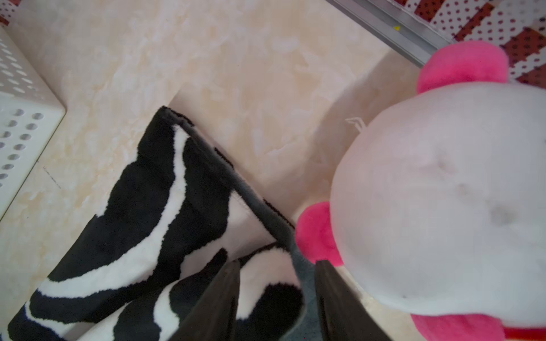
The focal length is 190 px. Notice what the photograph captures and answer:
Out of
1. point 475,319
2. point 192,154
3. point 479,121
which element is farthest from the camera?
point 192,154

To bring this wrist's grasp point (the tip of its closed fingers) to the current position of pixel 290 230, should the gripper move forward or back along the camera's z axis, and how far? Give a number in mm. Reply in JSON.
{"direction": "forward", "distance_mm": 69}

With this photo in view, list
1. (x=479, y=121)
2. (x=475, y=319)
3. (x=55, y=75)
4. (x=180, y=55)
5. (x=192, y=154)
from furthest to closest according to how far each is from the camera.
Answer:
1. (x=55, y=75)
2. (x=180, y=55)
3. (x=192, y=154)
4. (x=475, y=319)
5. (x=479, y=121)

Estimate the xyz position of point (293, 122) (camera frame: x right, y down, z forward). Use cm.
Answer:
(2.0, -4.1, 17.8)

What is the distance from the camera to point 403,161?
0.087 metres

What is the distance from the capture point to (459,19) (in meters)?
0.177

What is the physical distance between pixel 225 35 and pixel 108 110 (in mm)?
166

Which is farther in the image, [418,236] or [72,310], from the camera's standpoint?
[72,310]

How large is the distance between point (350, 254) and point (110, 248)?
247mm

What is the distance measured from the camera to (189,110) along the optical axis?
0.205 meters

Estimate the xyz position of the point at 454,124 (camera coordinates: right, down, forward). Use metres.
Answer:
(0.078, -0.018, 0.082)

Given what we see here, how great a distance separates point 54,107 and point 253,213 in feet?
0.911

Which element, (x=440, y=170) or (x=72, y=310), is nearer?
(x=440, y=170)

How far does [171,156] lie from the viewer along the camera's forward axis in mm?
181

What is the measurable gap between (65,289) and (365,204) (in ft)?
1.096

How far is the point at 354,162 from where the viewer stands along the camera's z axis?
108 mm

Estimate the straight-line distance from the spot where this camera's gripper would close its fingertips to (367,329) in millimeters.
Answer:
48

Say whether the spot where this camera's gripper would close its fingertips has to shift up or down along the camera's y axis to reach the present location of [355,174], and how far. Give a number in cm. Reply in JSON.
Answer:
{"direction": "up", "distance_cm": 4.8}

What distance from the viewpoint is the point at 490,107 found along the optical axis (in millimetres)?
80

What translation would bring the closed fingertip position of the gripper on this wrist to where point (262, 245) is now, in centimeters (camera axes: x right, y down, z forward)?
(-0.9, 0.9, 6.5)

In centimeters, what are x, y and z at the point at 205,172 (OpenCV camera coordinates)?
(-6.1, 0.3, 17.4)

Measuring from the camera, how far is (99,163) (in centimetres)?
23.1

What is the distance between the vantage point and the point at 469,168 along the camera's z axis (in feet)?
0.252

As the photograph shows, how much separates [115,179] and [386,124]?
0.278 m

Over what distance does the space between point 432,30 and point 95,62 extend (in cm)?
39.4

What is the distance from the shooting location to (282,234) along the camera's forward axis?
0.159 meters

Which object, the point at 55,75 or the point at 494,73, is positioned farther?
the point at 55,75
